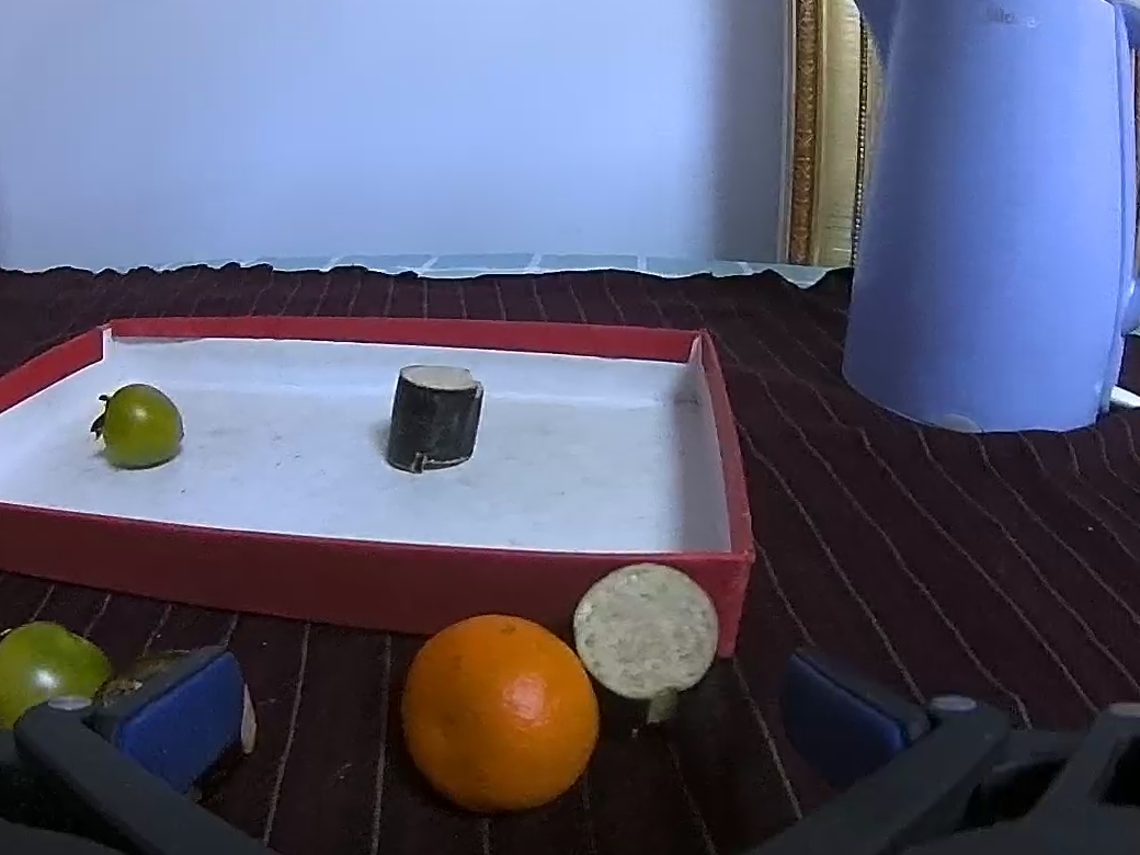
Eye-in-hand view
Along the camera's depth axis, is the orange at (499, 710) farther or closer than the dark cylindrical chunk?
closer

The direction from the dark cylindrical chunk to the blue kettle in the image: down or up?
up

Look at the orange at (499, 710). Is the blue kettle farther from the camera than that, or closer?
farther

Which way along the image's horizontal axis does the blue kettle need to go to meet the dark cylindrical chunk? Reply with left or right.
left

Tell me if the orange at (499, 710) is up or down from the blue kettle in this photo.
down

For grasp planning: is the width of the orange at (499, 710) more than 8cm?
no

In the photo, is the orange at (499, 710) right or left of the blue kettle?
left

